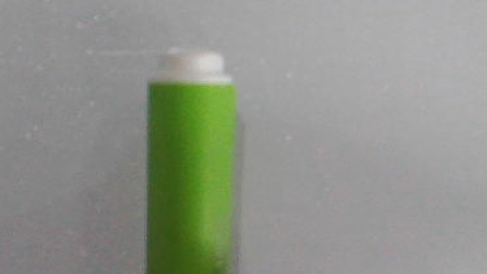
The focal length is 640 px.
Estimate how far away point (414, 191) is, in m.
0.12
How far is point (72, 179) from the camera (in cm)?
12.4
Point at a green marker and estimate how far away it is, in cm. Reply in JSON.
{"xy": [192, 221], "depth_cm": 10.0}
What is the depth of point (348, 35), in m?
0.12
